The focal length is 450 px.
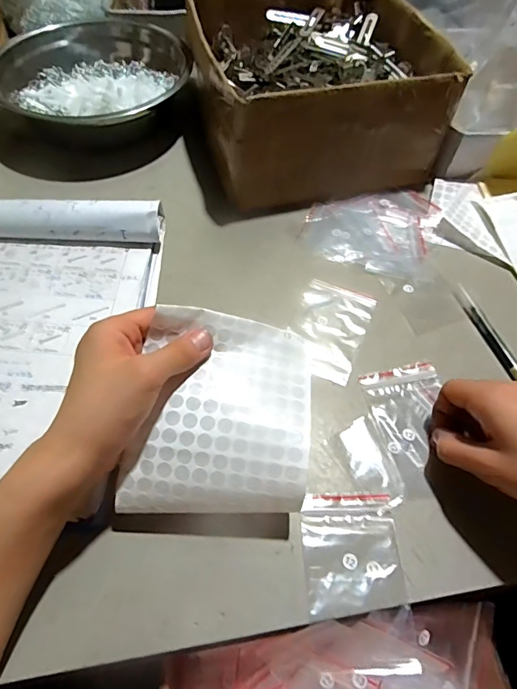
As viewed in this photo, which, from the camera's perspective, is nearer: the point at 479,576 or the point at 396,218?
the point at 479,576

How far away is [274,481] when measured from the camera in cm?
29.2

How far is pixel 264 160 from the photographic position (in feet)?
1.538

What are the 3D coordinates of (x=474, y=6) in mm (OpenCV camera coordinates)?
(256, -405, 550)

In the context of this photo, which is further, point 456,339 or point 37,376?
point 456,339

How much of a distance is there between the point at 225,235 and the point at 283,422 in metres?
0.255

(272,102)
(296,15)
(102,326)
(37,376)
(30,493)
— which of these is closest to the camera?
(30,493)

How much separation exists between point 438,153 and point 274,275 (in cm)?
24.8

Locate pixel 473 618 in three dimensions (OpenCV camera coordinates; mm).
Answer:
(158, 202, 339)

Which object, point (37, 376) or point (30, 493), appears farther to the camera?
point (37, 376)

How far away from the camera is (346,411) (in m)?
0.379

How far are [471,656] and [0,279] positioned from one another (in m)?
0.512

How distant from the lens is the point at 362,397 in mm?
388

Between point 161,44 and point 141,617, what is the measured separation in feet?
2.043

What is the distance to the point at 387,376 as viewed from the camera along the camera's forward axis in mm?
400

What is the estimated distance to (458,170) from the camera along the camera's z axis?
1.758 feet

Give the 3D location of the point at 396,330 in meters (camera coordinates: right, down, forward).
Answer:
(0.129, -0.014, 0.433)

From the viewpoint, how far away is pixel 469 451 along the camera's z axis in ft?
1.028

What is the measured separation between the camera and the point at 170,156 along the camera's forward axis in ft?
1.851

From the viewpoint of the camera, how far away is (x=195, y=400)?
304mm

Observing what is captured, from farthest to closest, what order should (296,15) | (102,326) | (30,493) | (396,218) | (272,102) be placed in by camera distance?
(296,15) > (396,218) > (272,102) > (102,326) > (30,493)

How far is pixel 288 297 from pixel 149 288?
0.452 feet

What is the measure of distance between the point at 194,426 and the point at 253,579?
11.3 centimetres
